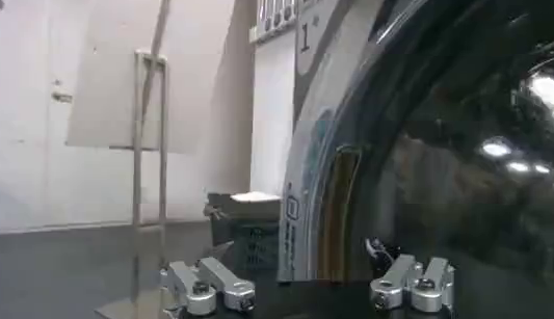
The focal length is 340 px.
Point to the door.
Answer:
(492, 167)

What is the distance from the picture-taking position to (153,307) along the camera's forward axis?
1.350 meters

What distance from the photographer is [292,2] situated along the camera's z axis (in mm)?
1806

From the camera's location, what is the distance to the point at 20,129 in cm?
248.7

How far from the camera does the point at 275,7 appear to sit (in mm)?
1948

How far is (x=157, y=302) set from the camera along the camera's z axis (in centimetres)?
138.2
